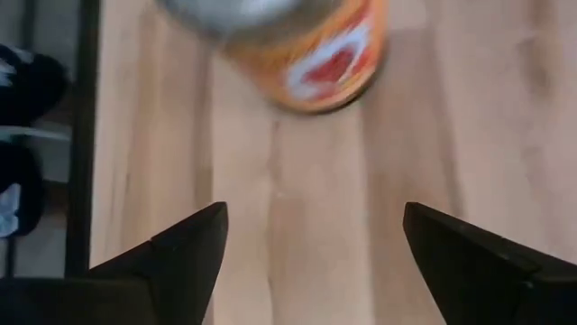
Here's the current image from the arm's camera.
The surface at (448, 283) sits 8.2 centimeters from the camera.
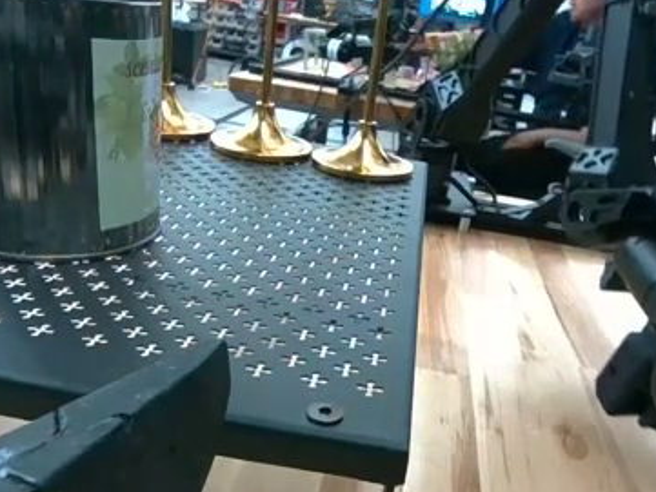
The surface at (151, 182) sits 25.6 centimeters from the camera.
